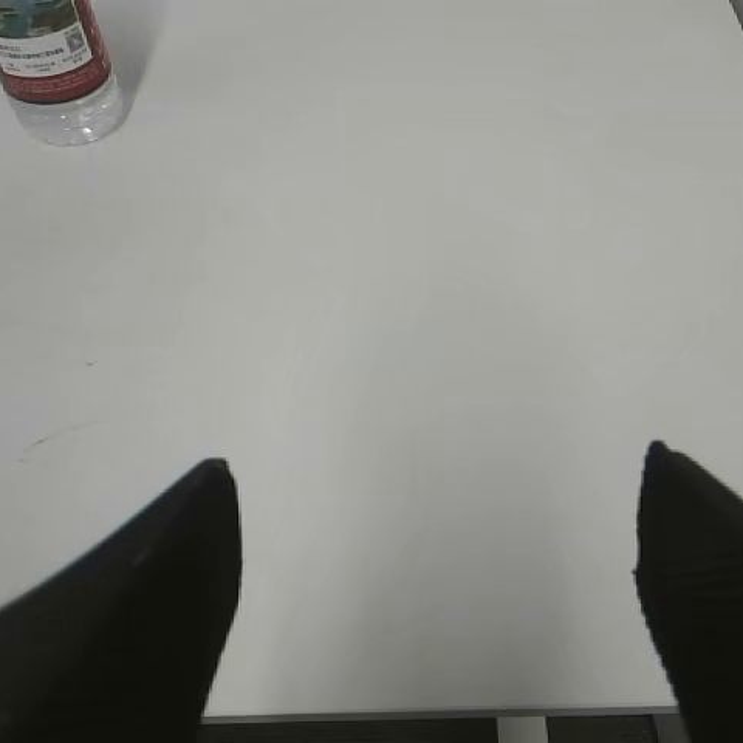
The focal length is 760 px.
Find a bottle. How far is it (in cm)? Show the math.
Pixel: (47, 50)
Opposite edges: (2, 80), (104, 43)
Span in pixels = sqrt((104 - 2)^2 + (80 - 43)^2) = 109 px
Real span: about 5.5 cm
Depth = focal length * real span / span in pixels = 760 * 5.5 / 109 = 38.3 cm
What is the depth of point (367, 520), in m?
0.33
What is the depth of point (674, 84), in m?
0.52
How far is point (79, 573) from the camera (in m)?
0.08
